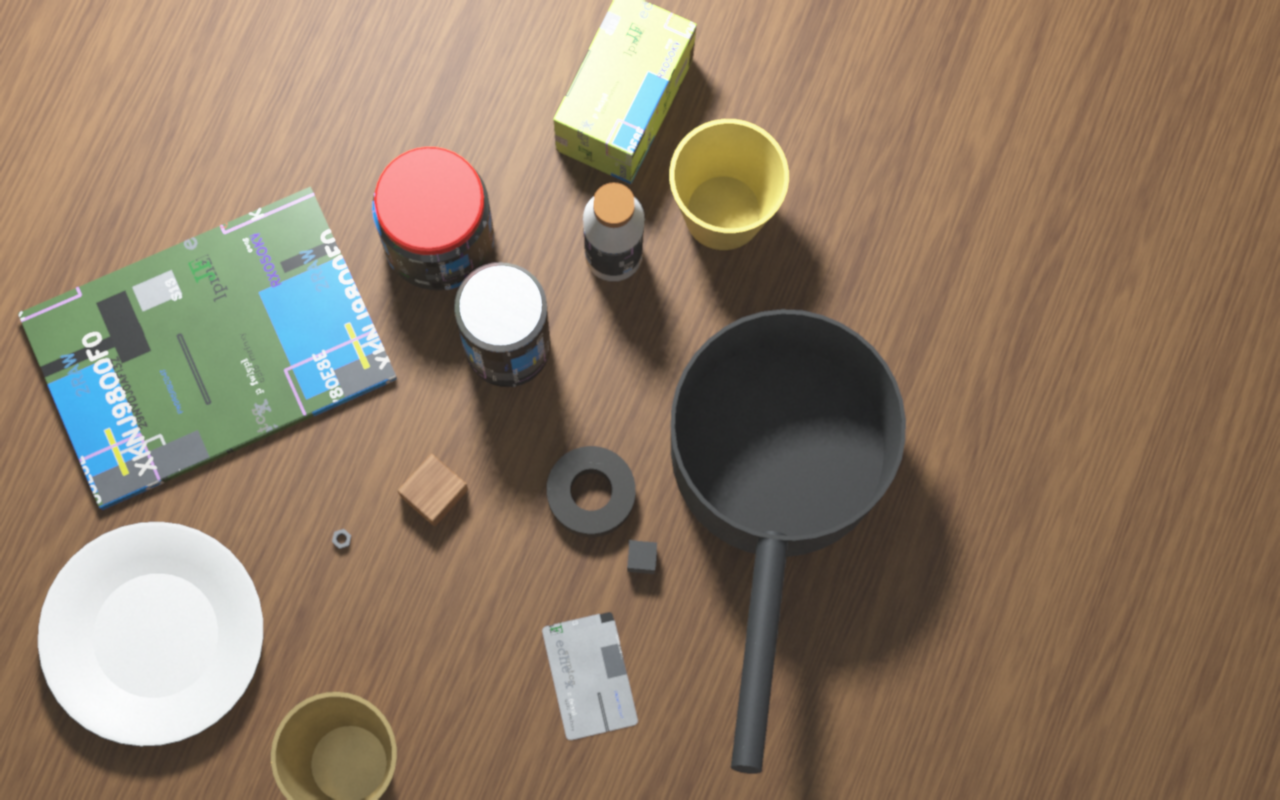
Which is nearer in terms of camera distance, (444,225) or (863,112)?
(444,225)

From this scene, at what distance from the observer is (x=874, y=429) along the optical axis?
1.752m

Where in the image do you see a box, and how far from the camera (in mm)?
[624,87], 1737 mm

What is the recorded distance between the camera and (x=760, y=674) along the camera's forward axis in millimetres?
1601

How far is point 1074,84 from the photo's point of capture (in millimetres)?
1819

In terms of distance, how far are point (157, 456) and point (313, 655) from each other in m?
0.191

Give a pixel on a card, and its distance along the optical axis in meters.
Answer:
[589, 675], 1.711 meters

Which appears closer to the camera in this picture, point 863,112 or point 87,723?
point 87,723

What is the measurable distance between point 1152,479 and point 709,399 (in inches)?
13.46

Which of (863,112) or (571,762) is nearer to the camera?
(571,762)

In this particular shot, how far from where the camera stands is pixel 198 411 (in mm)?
1740

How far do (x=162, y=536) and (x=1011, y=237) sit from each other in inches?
27.06

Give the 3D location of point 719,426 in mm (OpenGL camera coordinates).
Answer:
(60, -20, -1751)

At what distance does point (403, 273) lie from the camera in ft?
5.742

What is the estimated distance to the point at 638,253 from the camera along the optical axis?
1740 millimetres

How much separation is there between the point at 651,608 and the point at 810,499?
14.6cm

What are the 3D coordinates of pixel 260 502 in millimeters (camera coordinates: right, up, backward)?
(-286, -77, -1737)

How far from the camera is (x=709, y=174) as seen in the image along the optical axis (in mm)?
1786

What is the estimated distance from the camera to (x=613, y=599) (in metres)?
1.725
